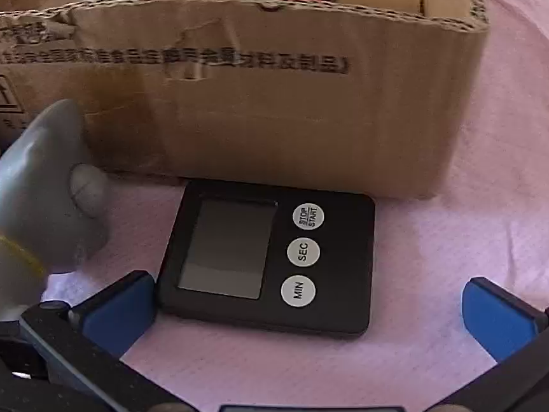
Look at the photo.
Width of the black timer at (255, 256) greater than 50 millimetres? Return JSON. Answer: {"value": true}
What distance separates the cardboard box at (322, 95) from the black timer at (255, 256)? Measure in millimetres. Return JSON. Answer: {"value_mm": 56}
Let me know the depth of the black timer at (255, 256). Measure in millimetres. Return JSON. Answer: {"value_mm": 151}
